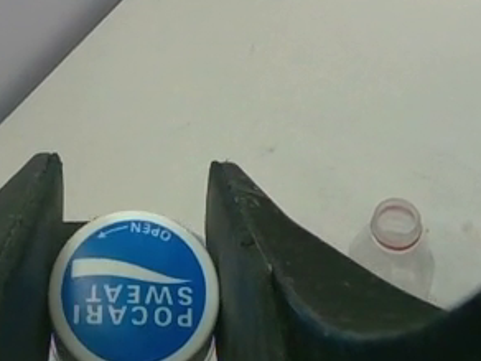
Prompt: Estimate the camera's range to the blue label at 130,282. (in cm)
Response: approximately 12.0 cm

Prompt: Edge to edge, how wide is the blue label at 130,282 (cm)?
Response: approximately 2.3 cm

